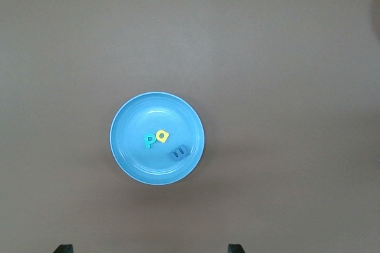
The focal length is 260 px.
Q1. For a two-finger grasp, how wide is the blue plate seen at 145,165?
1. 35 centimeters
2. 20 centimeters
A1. 2

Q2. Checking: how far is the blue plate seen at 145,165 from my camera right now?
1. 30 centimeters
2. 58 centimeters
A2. 2

